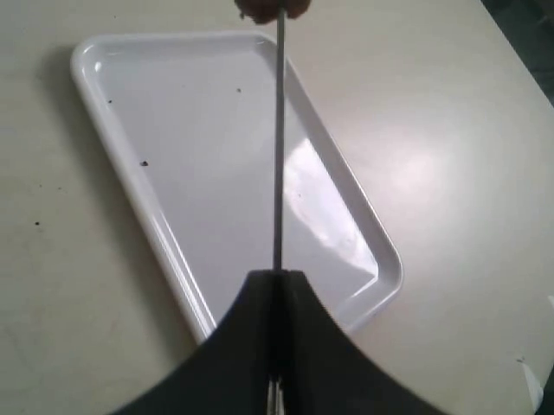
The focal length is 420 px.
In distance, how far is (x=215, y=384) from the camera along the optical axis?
65mm

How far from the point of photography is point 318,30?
462mm

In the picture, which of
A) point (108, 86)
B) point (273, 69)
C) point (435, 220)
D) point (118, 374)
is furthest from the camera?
point (435, 220)

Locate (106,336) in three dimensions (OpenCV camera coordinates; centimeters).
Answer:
(-8.9, 7.9, 22.7)

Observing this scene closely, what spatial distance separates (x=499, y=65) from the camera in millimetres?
714

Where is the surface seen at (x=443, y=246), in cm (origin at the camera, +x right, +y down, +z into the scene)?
(16.7, 5.8, 42.5)

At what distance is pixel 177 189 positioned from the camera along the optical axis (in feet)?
0.934

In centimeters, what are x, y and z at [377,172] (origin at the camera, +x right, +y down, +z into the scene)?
(10.0, -1.5, 41.6)

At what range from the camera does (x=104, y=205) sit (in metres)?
0.255

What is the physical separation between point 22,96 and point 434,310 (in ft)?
1.166

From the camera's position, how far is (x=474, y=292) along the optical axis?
0.421 m

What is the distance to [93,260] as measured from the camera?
23.9 cm

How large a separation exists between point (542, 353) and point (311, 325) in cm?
46.5

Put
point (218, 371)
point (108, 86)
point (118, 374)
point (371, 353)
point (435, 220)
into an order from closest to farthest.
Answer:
point (218, 371), point (118, 374), point (108, 86), point (371, 353), point (435, 220)

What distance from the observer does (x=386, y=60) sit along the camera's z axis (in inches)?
20.31

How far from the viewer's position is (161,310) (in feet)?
0.814

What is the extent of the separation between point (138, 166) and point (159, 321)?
0.098 m

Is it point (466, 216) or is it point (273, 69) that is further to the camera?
point (466, 216)

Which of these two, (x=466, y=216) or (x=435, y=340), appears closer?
(x=435, y=340)

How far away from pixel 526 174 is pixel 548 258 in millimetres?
127

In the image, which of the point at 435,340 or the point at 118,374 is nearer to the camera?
the point at 118,374

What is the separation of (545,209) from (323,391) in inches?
24.86

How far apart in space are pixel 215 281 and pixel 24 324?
0.105 m
